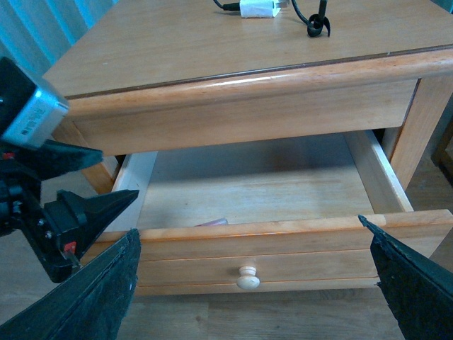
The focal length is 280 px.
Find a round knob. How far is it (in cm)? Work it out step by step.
Position in the image: (248, 281)
Endpoints: (248, 266), (248, 289)
Apparent size = 289 - 266 = 23 px
Real size ≈ 2.3 cm
Distance = focal length * real size / apparent size = 280 * 2.3 / 23 = 28.0 cm
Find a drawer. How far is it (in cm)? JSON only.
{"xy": [291, 195], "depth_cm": 41.9}
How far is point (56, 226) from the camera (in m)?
0.21
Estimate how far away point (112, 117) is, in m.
0.32
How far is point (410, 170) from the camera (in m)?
0.37
